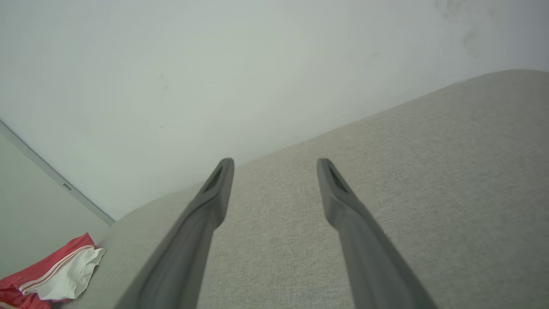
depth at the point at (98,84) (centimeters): 62.6
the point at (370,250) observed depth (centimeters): 6.2
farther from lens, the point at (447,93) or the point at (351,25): point at (351,25)
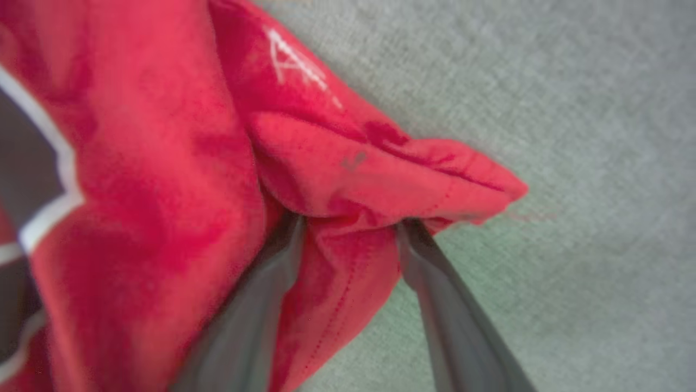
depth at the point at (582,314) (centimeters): 9.6
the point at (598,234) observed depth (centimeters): 8.1
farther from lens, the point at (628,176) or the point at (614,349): point at (614,349)
